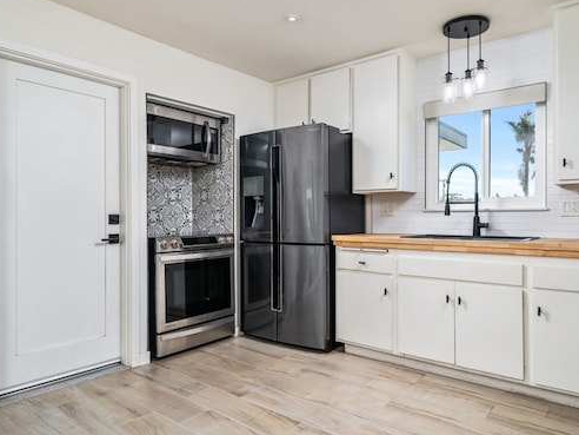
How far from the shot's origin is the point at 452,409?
218 centimetres

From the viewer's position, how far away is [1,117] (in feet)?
8.49

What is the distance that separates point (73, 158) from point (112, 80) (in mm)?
621

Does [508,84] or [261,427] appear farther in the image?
[508,84]

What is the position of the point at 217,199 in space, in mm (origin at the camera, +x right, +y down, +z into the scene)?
(-678, -169, 3897)

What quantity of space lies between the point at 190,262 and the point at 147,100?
4.30 ft

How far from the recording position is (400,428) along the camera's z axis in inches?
78.7

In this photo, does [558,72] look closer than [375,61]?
Yes

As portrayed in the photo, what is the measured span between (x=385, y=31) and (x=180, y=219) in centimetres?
248

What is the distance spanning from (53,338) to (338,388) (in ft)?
6.21

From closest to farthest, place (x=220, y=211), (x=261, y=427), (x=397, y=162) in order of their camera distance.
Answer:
1. (x=261, y=427)
2. (x=397, y=162)
3. (x=220, y=211)

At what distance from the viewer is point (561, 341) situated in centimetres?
214

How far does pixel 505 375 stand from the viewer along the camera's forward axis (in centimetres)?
233

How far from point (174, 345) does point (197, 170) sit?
1.71 meters

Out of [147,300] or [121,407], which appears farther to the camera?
[147,300]

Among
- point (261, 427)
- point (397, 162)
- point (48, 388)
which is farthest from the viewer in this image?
point (397, 162)

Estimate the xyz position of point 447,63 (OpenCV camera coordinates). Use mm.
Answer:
(1304, -1270, 3213)

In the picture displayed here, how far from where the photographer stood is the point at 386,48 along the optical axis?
323 centimetres

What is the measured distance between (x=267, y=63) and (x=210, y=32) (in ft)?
2.30

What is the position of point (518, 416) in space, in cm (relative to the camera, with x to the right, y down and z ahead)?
(123, 107, 207)

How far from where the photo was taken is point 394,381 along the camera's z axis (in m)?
2.60

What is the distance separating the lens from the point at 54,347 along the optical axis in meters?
2.80

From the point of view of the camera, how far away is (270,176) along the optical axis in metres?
3.50
